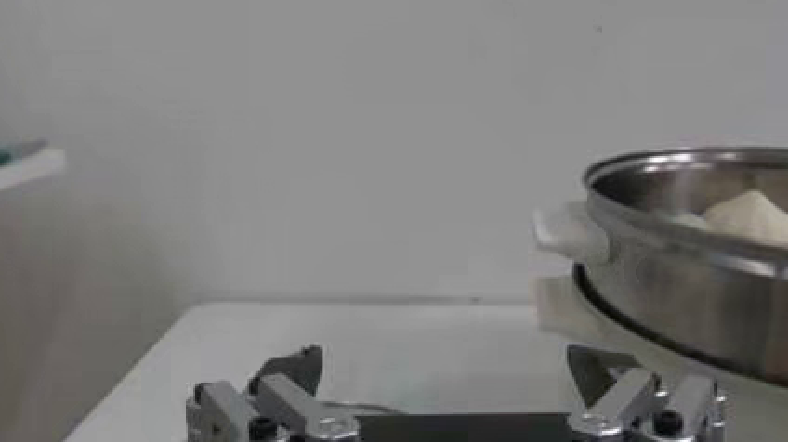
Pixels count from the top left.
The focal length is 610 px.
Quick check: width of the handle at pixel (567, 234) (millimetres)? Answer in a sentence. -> Measured across, the handle at pixel (567, 234) comes to 46 millimeters.
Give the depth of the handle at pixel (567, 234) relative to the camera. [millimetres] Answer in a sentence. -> In camera coordinates, the handle at pixel (567, 234) has a depth of 393 millimeters.
